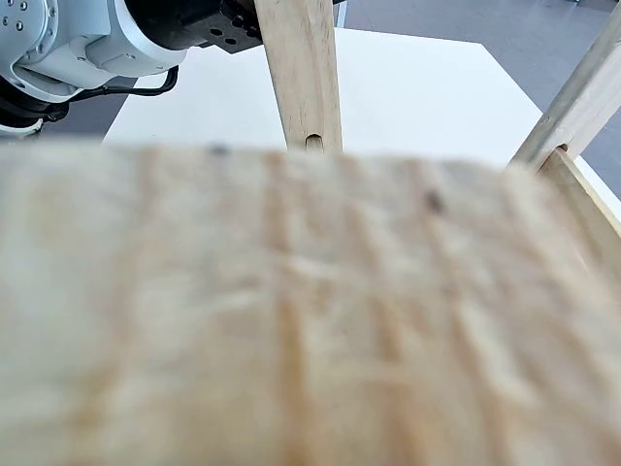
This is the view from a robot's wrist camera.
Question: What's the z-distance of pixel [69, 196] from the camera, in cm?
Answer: 10.9 cm

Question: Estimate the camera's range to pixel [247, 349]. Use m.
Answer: 0.075 m

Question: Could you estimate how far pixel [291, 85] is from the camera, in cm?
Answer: 17.3 cm

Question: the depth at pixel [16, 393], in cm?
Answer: 6.0 cm

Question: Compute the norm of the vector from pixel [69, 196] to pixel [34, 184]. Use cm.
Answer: 2.0 cm

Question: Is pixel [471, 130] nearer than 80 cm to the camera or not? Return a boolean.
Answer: true

